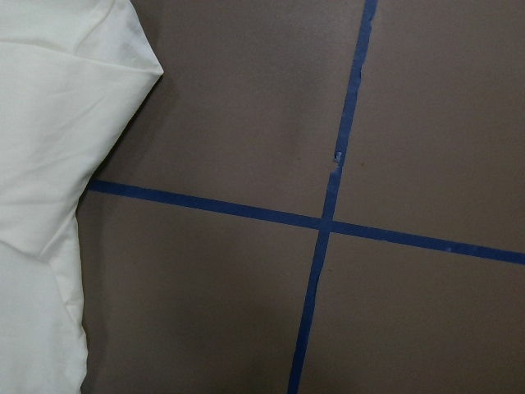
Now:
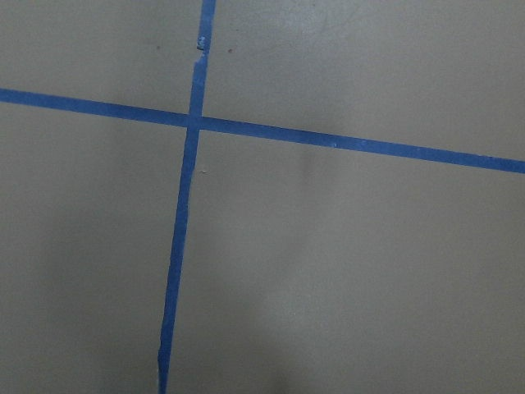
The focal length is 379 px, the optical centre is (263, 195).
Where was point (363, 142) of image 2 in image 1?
[473, 247]
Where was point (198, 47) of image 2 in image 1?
[334, 160]
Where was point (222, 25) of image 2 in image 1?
[357, 141]
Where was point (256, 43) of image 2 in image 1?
[385, 158]
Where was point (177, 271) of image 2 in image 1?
[301, 355]
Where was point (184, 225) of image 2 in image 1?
[311, 315]
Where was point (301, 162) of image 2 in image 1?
[417, 264]
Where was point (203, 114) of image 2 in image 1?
[333, 219]
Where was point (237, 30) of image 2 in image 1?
[369, 146]
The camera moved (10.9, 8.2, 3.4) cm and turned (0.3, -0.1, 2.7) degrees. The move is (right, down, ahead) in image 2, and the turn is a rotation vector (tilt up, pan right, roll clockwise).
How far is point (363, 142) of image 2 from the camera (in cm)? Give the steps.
Match in image 1: (473, 247)
Lens distortion: small
With the camera's turn undone = (473, 247) rotated by (-0.3, 0.1, -2.7) degrees = (476, 239)
Disparity in x = 476 - 363 = 113 px
Pixels from centre = 476 - 263 = 213 px
Depth = (focal length * move right - pixels from centre * move ahead) / disparity = (379 * 10.9 - 213 * 3.4) / 113 = (4131.1 - 724.2) / 113 = 3406.9 / 113 = 30.1 cm
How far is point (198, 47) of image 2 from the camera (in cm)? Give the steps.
Match in image 1: (334, 160)
Lens distortion: small
With the camera's turn undone = (334, 160) rotated by (-0.3, 0.1, -2.7) degrees = (333, 159)
Disparity in x = 333 - 198 = 135 px
Pixels from centre = 333 - 263 = 70 px
Depth = (focal length * move right - pixels from centre * move ahead) / disparity = (379 * 10.9 - 70 * 3.4) / 135 = (4131.1 - 238) / 135 = 3893.1 / 135 = 28.8 cm
